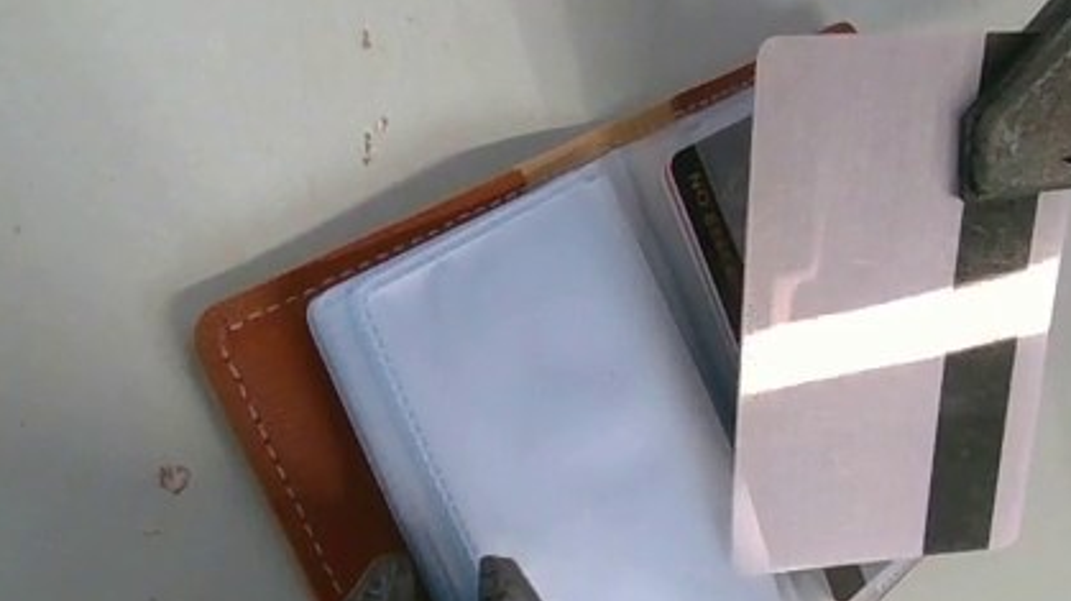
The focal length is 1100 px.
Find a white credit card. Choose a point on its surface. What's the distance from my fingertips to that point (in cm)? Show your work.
Where the fingertips would meet: at (444, 582), depth ≈ 14.9 cm
White credit card: at (898, 280), depth ≈ 17.5 cm
Forward = object depth − fingertip depth = 17.5 − 14.9 = 2.6 cm
Right of the fingertips ≈ 7.2 cm
Down from the fingertips ≈ -4.5 cm
Distance = √(forward² + right² + down²) = √(2.6² + 7.2² + (-4.5)²) = 8.9 cm
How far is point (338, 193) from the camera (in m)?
0.158
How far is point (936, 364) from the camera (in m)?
0.180
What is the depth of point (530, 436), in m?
0.162
